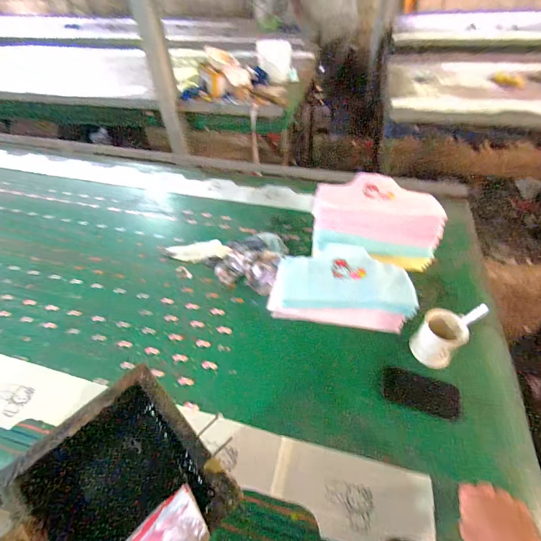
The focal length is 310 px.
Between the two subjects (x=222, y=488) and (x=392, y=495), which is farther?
(x=392, y=495)

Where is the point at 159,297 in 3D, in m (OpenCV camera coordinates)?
(-0.324, 0.079, 0.913)

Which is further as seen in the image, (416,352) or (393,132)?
(393,132)

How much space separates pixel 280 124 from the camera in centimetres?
190.9

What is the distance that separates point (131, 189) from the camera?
141.1 cm

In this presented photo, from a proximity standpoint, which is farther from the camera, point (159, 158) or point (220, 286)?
point (159, 158)

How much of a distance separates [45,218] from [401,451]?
143.3 centimetres

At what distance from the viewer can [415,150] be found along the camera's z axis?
207.6cm

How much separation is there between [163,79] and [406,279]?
177.3cm

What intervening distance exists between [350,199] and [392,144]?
1498mm

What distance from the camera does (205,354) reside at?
78.0cm

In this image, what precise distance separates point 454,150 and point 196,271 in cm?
210.7

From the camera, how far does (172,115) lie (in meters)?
1.94

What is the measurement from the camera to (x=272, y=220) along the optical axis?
3.590 ft

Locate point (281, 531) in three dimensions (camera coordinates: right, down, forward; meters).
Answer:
(0.019, 0.453, 0.543)

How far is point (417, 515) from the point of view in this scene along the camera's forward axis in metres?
0.54

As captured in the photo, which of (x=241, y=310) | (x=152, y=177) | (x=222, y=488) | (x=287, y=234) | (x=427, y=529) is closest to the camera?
(x=222, y=488)

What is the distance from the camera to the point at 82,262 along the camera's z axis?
103.4 centimetres

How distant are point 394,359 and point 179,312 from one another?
587 mm

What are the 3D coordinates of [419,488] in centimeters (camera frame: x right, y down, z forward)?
(26.4, 38.5, 55.2)

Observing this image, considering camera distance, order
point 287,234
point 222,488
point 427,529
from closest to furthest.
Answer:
point 222,488
point 427,529
point 287,234

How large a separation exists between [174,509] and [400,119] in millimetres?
2224

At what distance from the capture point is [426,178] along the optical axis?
210.7cm
